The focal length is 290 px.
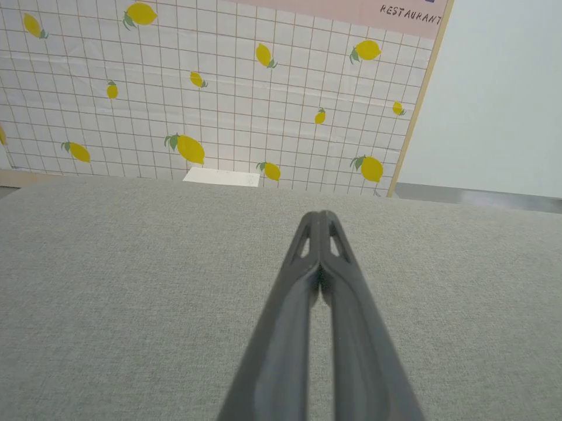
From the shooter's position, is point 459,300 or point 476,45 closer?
point 459,300

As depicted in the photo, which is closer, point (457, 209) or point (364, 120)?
point (457, 209)

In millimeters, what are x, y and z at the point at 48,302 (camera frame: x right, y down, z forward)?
(-188, 75, 246)

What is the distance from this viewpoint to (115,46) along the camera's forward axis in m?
0.764

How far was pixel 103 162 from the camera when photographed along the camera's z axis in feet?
3.138

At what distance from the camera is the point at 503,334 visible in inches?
9.50

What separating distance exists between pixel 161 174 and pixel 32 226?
25.64 inches

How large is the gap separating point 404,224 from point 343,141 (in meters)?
0.564

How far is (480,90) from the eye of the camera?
0.929m

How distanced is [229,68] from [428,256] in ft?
2.343

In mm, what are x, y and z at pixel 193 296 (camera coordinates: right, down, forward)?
(-75, 74, 258)

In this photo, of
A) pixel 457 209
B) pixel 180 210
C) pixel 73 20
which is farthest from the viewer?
pixel 73 20

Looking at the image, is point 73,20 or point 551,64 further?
point 551,64

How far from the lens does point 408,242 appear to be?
34.8 centimetres

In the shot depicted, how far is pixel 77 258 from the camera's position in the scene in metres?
0.292

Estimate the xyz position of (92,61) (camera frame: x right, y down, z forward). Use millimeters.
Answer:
(-504, -400, 785)

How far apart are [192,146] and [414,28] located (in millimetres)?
722

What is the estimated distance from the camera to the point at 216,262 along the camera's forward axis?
0.970 feet

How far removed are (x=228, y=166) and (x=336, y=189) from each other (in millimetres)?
369

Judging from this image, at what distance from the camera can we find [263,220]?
1.201 ft

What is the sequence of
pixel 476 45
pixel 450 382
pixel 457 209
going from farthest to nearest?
pixel 476 45
pixel 457 209
pixel 450 382

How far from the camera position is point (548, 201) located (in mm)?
1217

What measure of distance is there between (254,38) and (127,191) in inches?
21.98
